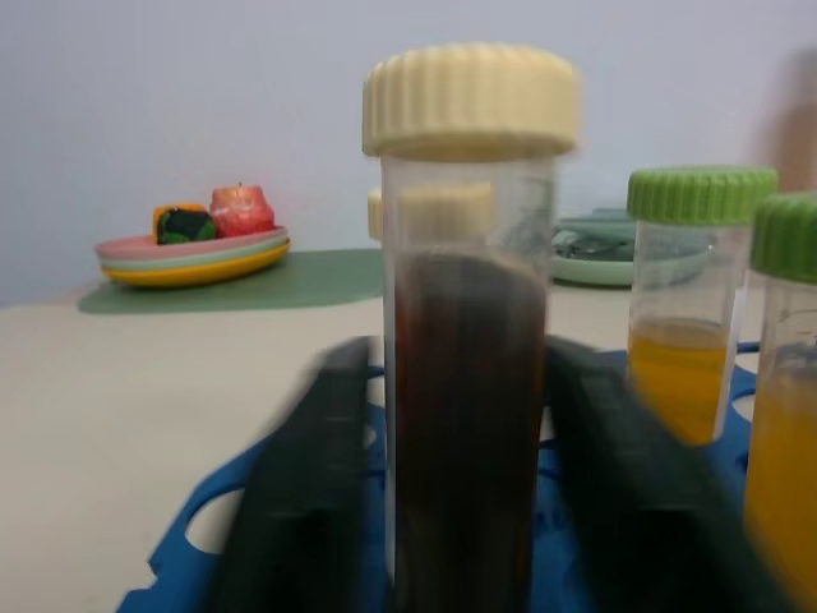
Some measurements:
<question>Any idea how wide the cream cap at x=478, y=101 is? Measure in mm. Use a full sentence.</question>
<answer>From the image, the width of the cream cap at x=478, y=101 is estimated at 15 millimetres.</answer>
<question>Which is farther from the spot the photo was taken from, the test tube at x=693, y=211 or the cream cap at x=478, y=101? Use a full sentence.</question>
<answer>From the camera's viewpoint, the farther of the test tube at x=693, y=211 and the cream cap at x=478, y=101 is the test tube.</answer>
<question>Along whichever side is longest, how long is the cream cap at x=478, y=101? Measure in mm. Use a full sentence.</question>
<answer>The longest side of the cream cap at x=478, y=101 is approximately 31 millimetres.</answer>
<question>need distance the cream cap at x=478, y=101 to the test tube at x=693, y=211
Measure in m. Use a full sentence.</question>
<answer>The test tube at x=693, y=211 lies at a distance from the cream cap at x=478, y=101 of about 0.078 metres.</answer>
